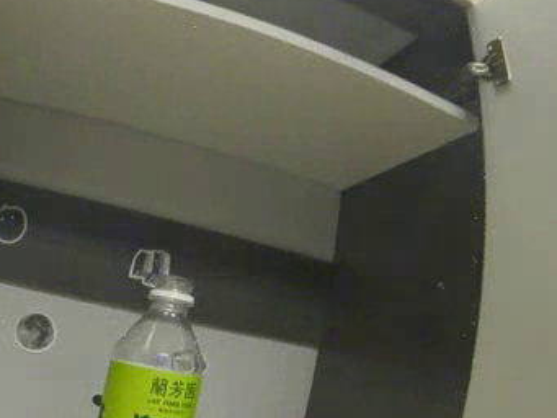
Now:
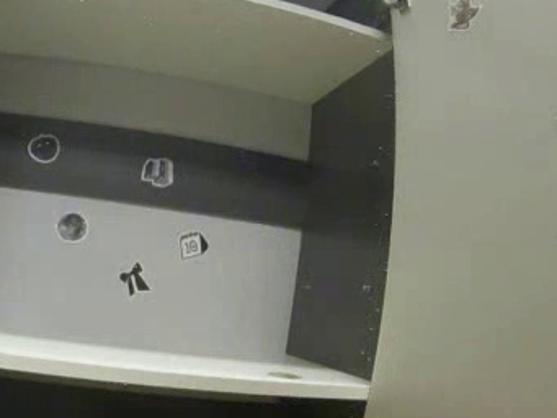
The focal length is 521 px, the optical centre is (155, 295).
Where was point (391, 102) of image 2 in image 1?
[478, 195]
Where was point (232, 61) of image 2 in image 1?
[262, 127]
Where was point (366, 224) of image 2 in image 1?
[418, 347]
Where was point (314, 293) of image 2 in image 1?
out of view
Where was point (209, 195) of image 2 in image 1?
[211, 300]
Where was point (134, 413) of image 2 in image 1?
out of view
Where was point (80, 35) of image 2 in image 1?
[71, 75]
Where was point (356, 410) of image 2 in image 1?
out of view
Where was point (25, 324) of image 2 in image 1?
out of view
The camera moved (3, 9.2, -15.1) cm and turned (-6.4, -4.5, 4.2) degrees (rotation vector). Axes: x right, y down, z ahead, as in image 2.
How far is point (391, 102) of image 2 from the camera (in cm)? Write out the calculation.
Same point in image 1: (478, 195)
Lens distortion: too large to triangulate
Depth ≈ 49.5 cm
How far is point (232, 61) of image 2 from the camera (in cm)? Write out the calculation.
Same point in image 1: (262, 127)
Lens distortion: too large to triangulate
Depth ≈ 61.9 cm
